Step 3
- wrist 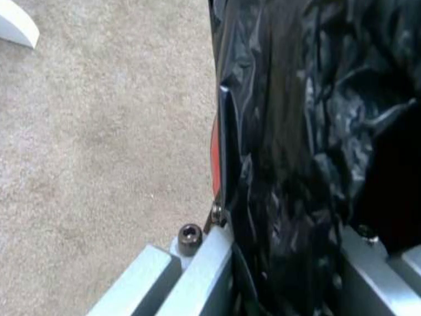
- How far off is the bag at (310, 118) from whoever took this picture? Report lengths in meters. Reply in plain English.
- Around 0.087 metres.
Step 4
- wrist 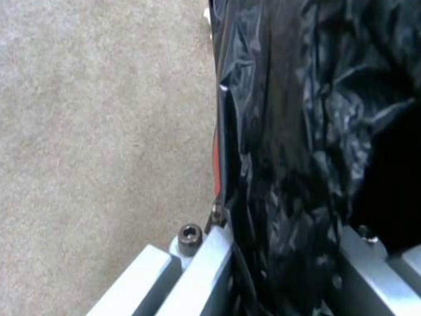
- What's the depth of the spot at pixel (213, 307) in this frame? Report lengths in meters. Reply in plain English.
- Estimated at 0.073 metres.
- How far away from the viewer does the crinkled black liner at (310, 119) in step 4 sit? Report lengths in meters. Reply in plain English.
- Around 0.062 metres.
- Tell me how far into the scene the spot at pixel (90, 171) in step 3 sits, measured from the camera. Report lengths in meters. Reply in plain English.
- The depth is 0.417 metres.
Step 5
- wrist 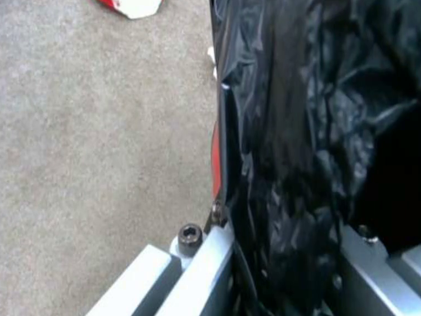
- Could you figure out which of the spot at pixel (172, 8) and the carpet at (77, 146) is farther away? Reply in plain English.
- The spot at pixel (172, 8) lies farther out.
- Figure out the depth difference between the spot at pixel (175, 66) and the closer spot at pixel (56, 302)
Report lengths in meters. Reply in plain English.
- Around 0.193 metres deeper.
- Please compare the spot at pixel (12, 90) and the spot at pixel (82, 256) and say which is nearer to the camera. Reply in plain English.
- The spot at pixel (82, 256), it seems.
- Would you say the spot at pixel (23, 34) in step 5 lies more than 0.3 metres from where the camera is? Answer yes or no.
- yes
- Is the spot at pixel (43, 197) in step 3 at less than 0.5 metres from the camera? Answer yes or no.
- yes
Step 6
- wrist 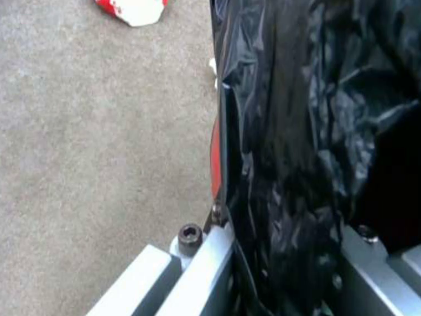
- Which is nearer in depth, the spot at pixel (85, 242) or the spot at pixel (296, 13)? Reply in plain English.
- The spot at pixel (296, 13) is nearer the lens.
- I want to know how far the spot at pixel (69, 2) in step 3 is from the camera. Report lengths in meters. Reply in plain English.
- The spot at pixel (69, 2) in step 3 sits about 0.481 metres away.
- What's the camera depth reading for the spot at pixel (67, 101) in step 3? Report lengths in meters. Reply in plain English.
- The depth is 0.436 metres.
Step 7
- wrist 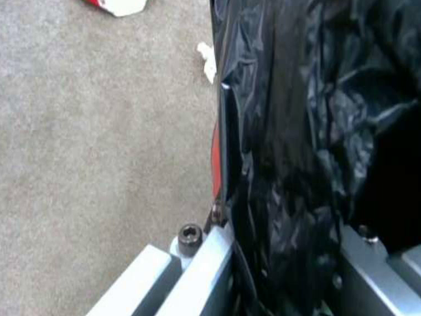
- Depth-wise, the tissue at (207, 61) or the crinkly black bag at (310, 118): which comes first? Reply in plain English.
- The crinkly black bag is the nearer one.
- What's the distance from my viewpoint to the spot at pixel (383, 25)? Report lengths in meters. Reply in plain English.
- Somewhere near 0.057 metres.
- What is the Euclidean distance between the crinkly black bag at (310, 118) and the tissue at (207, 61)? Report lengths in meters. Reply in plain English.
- Approximately 0.503 metres.
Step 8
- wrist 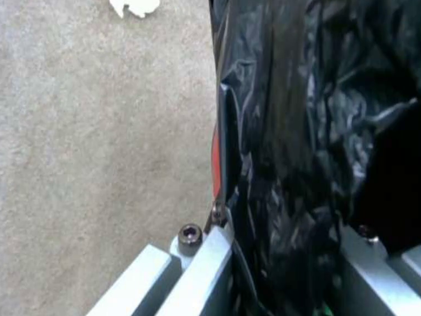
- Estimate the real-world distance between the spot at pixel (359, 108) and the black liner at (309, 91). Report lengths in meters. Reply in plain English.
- Straight line: 0.013 metres.
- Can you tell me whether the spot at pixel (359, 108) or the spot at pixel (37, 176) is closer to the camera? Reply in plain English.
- Looks like the spot at pixel (359, 108).
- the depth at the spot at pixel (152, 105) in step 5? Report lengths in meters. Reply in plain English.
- I'd say 0.513 metres.
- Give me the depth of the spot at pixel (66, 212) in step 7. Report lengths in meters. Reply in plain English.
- The camera is 0.403 metres from the spot at pixel (66, 212) in step 7.
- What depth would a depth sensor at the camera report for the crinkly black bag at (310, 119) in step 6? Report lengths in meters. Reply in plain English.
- 0.062 metres from the camera.
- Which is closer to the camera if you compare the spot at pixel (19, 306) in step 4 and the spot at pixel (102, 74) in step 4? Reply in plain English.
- I'd say the spot at pixel (19, 306) in step 4.
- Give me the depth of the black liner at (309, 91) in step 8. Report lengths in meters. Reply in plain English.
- Estimated at 0.062 metres.
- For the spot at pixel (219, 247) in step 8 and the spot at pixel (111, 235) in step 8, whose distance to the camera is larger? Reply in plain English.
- The spot at pixel (111, 235) in step 8 is more distant.
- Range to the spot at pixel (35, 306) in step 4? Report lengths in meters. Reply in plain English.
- The depth is 0.346 metres.
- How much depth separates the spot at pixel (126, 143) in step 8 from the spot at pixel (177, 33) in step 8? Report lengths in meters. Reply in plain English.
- About 0.092 metres further away.
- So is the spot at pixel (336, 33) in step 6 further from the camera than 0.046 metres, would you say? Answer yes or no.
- yes
